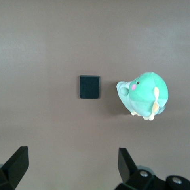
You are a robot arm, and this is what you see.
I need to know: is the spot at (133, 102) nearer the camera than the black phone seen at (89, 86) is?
Yes
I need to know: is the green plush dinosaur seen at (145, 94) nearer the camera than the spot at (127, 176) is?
No
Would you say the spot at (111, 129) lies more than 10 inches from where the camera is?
Yes
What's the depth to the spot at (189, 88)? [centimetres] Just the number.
60.5
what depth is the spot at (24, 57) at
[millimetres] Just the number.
533
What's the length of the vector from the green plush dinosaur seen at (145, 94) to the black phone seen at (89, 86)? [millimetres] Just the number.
223
